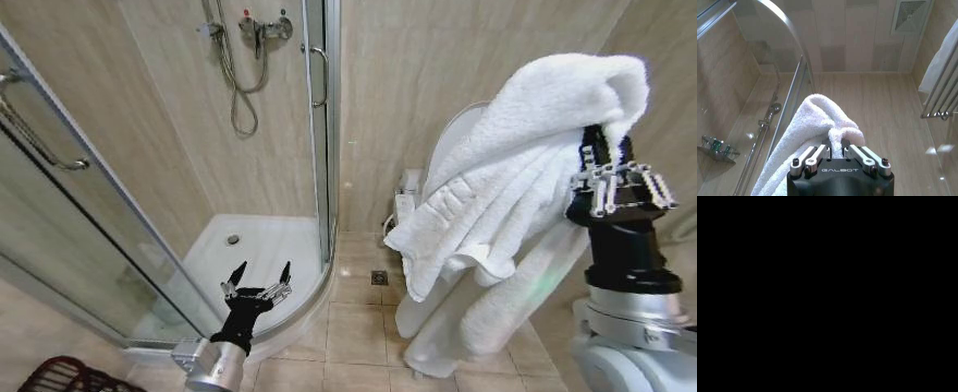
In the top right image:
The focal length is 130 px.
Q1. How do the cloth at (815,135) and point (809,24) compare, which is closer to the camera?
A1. The cloth at (815,135), it seems.

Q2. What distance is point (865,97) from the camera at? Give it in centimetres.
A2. 143 cm, roughly.

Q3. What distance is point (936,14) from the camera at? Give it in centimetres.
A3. Point (936,14) sits about 111 cm away.

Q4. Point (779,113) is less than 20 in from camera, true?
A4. No.

